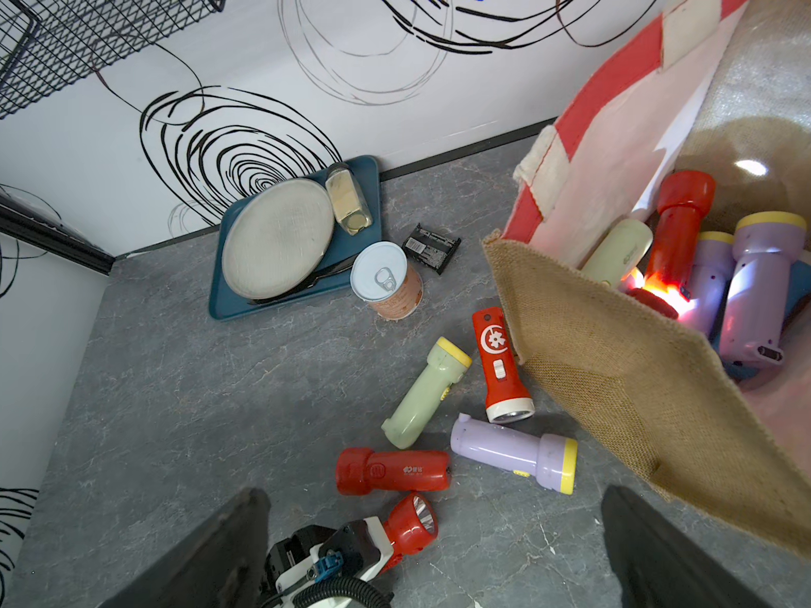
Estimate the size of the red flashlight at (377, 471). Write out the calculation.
Actual size ≈ 12.2 cm
Edge pixels: (336, 471), (449, 471)
Apparent size = 449 - 336 = 113 px
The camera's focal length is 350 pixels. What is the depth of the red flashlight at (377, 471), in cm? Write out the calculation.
Distance = focal length * actual size / apparent size = 350 * 12.2 / 113 = 37.8 cm
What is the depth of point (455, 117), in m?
0.513
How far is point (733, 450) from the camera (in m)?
0.151
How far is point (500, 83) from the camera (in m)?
0.472
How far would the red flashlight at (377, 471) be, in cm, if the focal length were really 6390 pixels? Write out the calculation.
Distance = focal length * actual size / apparent size = 6390 * 12.2 / 113 = 689.9 cm
